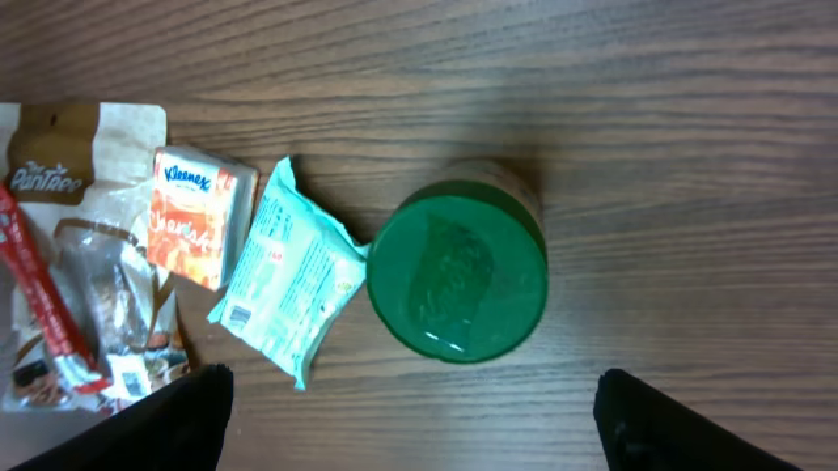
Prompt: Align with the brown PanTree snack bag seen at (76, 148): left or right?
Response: left

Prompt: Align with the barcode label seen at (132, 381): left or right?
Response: left

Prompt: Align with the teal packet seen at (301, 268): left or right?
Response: left

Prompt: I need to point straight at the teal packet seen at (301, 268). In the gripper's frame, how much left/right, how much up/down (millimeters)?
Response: left by 64 mm, down by 45 mm

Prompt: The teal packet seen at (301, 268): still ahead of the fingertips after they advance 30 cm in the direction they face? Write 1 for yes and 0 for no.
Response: 0

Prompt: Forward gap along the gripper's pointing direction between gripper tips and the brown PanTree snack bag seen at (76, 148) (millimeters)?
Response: 183 mm

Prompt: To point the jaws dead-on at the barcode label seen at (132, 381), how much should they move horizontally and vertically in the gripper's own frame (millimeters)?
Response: left by 196 mm, down by 142 mm

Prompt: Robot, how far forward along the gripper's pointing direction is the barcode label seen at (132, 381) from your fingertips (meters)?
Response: 0.148 m

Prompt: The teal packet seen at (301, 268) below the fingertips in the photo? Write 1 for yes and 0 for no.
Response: 0

